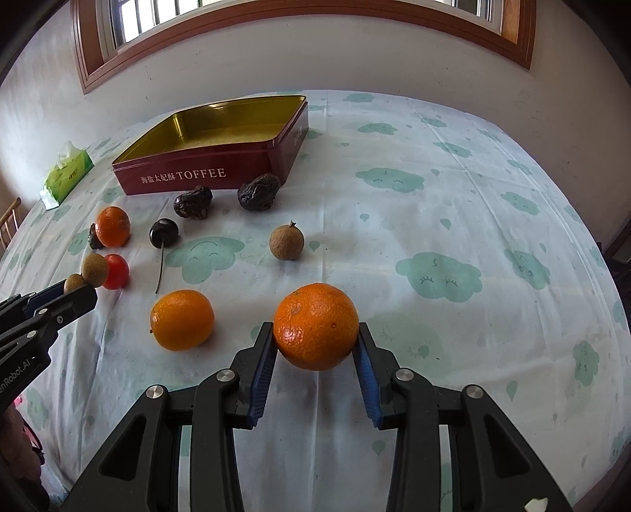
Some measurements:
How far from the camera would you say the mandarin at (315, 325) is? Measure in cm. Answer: 9.5
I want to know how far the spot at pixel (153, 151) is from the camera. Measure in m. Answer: 0.287
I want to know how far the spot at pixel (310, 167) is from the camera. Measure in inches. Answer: 9.7
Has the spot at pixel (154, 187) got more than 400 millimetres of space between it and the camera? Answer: no
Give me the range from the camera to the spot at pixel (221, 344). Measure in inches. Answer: 5.4
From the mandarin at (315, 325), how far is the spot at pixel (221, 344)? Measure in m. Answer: 0.075
